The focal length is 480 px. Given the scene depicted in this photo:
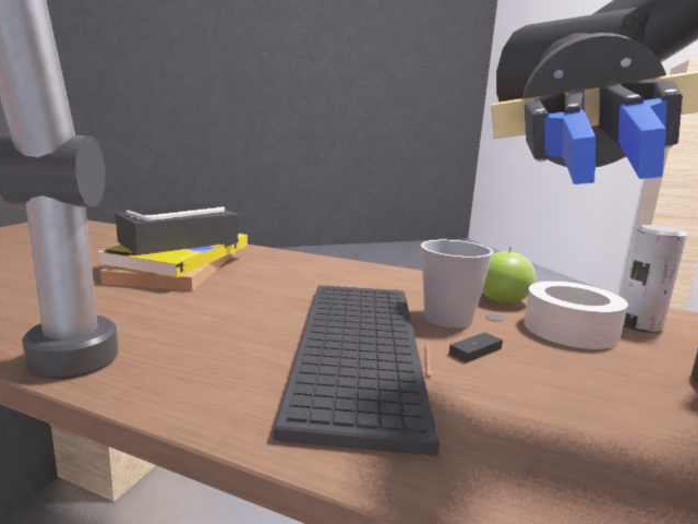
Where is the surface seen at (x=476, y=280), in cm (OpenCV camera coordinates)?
(15.7, 2.3, 60.9)

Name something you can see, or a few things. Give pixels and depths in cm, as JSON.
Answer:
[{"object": "box", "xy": [176, 231], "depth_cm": 74.4}, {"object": "block", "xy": [474, 347], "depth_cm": 54.8}, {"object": "can", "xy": [652, 276], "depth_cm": 63.5}]

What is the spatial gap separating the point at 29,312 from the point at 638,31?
71.0 cm

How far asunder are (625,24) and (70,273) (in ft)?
1.683

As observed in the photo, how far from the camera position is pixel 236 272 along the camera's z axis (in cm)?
80.6

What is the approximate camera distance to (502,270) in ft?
2.292

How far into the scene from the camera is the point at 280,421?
15.21 inches

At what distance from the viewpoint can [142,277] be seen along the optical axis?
0.701m

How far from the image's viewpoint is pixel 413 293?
75.5 centimetres

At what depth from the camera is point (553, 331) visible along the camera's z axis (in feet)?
1.990

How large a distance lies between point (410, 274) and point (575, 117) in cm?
61.5

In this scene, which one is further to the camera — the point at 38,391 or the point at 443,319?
the point at 443,319

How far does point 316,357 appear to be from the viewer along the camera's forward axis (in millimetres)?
491

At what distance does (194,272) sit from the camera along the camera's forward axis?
718 millimetres

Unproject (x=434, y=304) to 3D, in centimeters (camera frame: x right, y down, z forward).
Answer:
(11.0, 5.4, 62.9)

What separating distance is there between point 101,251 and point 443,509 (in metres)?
0.623
